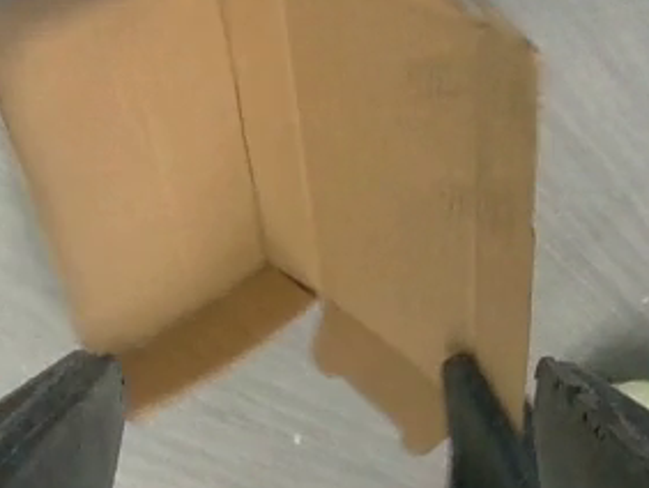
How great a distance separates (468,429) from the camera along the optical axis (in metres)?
0.249

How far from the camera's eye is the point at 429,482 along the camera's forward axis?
49.1cm

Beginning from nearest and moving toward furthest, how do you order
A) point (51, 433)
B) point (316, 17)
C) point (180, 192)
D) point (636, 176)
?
1. point (51, 433)
2. point (316, 17)
3. point (180, 192)
4. point (636, 176)

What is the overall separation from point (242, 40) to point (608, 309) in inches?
11.14

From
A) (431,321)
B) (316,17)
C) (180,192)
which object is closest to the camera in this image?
(316,17)

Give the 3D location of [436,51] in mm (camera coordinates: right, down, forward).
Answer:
(26, -44, 209)

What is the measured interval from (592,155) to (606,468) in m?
0.314

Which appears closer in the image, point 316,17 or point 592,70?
point 316,17

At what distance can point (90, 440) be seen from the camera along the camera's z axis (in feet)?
0.436

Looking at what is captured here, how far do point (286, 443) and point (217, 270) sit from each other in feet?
0.398

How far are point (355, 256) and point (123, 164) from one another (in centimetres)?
7.8

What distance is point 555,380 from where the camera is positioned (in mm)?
134

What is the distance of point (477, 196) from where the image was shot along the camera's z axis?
0.719 ft

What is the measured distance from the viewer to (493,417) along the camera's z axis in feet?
0.792

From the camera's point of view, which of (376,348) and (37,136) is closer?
(37,136)

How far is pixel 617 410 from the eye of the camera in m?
0.113

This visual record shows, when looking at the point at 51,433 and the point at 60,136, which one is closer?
the point at 51,433

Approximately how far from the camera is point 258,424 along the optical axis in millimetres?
399

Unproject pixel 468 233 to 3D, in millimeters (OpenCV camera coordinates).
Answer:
(37, -3, 230)

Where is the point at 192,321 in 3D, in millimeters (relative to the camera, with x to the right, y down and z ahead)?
(-48, 28, 329)

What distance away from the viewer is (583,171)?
1.332ft

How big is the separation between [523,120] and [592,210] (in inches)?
9.75

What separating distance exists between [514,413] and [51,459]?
0.505 ft
